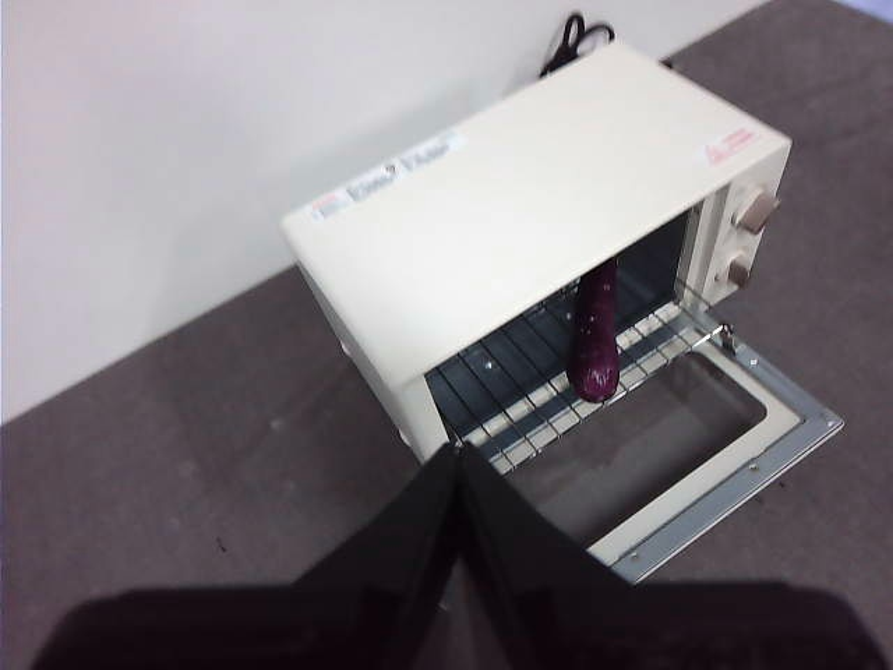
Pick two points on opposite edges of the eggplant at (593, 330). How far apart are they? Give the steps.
True span ~ 3.3 cm
Edge pixels: (574, 330), (614, 330)
Span in the image = 614 - 574 = 40 px
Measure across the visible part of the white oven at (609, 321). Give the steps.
True span ~ 38.4 cm
Edge pixels: (490, 108), (720, 519)
Span in the image = sqrt((720 - 490)**2 + (519 - 108)**2) = 471 px
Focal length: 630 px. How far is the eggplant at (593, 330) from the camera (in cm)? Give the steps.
Depth = focal length * true span / span in the image = 630 * 3.3 / 40 = 52.0 cm
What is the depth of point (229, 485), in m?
0.63
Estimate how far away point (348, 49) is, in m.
0.65
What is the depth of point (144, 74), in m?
0.56
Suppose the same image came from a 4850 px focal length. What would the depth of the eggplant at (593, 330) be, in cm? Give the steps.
Depth = focal length * true span / span in the image = 4850 * 3.3 / 40 = 400.1 cm
